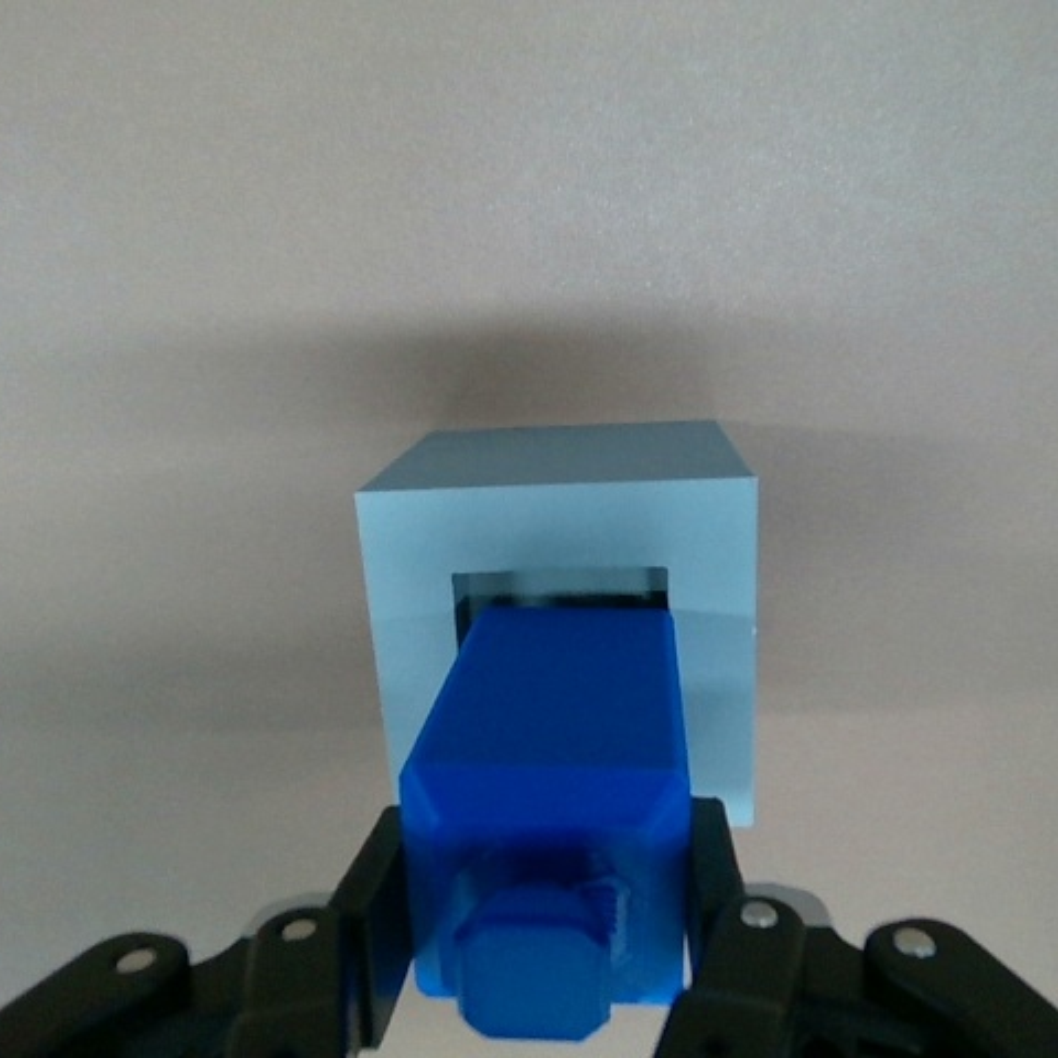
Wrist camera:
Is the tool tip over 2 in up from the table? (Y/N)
Y.
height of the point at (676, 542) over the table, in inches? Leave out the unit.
3.1
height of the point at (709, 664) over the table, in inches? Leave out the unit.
3.1
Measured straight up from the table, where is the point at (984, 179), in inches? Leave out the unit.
0.0
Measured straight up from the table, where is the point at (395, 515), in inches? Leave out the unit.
3.1
